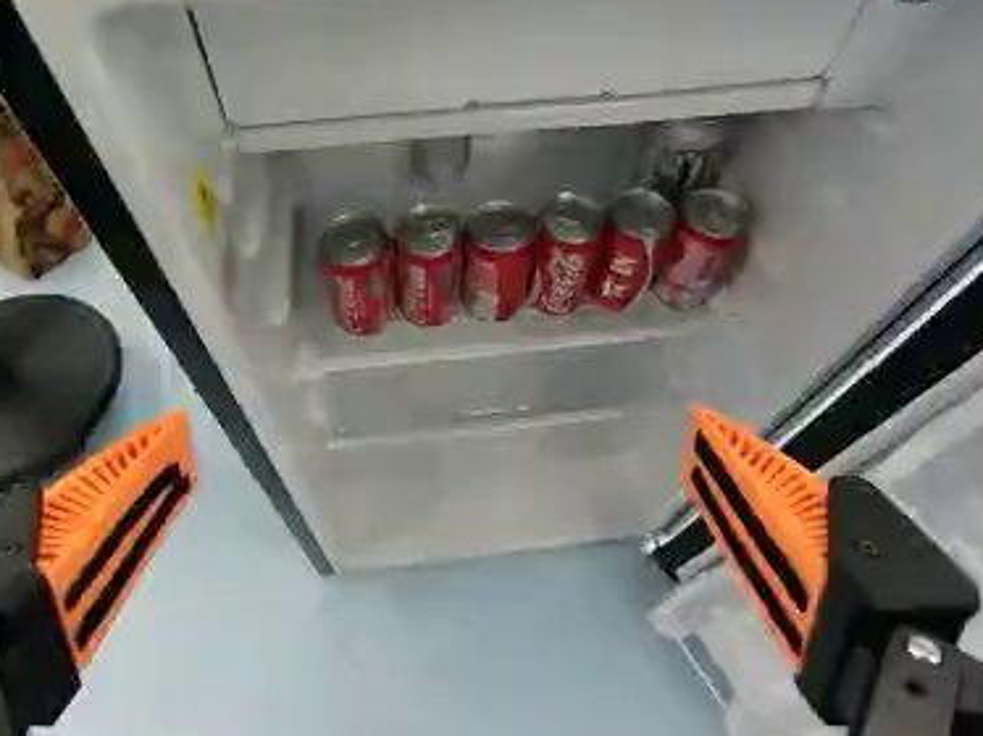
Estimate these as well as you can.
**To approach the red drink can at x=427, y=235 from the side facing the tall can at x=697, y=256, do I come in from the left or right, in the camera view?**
right

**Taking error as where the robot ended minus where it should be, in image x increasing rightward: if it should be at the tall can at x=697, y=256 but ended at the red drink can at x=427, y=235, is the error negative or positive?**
negative

